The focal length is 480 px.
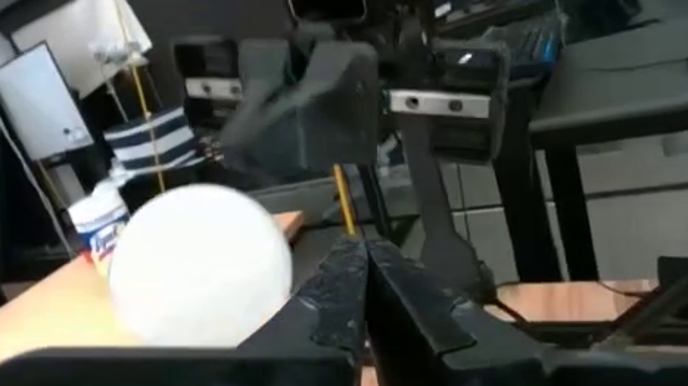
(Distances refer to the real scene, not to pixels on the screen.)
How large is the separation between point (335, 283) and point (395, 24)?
7.59 inches

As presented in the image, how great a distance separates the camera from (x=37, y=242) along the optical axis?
3049 mm

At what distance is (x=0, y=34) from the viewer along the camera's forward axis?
2.641 metres

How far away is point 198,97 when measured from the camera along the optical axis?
10.60 inches

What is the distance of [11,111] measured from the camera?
2.673 metres

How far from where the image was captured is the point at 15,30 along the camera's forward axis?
262.6 cm

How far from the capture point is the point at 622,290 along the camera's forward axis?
0.620 m

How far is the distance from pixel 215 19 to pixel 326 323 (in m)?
2.649

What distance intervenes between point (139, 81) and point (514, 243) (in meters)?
2.452

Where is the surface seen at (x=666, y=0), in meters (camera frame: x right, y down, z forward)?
(1.680, -1.008, 2.564)

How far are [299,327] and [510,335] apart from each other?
0.092 ft

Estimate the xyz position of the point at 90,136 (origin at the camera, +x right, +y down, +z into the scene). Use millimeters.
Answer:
(-1446, -323, 2603)

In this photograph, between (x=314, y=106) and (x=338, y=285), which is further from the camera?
(x=314, y=106)

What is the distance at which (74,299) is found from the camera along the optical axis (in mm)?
1001

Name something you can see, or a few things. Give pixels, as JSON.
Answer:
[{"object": "white globe", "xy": [198, 268]}]

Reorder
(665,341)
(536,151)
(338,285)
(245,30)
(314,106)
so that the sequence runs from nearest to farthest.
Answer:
(338,285) < (314,106) < (665,341) < (536,151) < (245,30)

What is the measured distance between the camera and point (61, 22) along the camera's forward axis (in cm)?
256.1

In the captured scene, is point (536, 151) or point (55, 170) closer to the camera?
point (536, 151)
